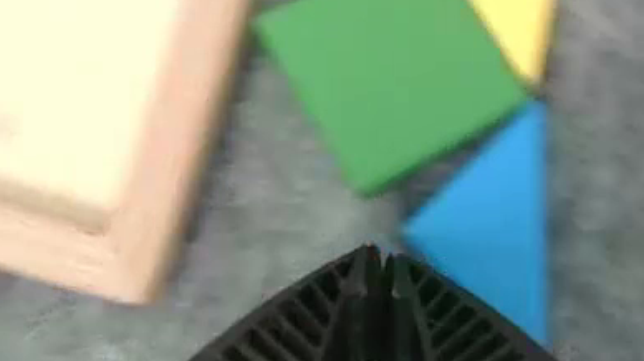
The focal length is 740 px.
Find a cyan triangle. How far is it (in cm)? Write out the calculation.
Position in the image: (489, 227)
Edge pixels: (404, 225), (545, 222)
Span in the image = sqrt((545 - 404)**2 + (225 - 222)**2) = 141 px
Real span ~ 2.5 cm
Depth = focal length * real span / span in the image = 740 * 2.5 / 141 = 13.1 cm
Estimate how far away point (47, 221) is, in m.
0.13
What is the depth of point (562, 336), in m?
0.14
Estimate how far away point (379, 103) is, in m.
0.13
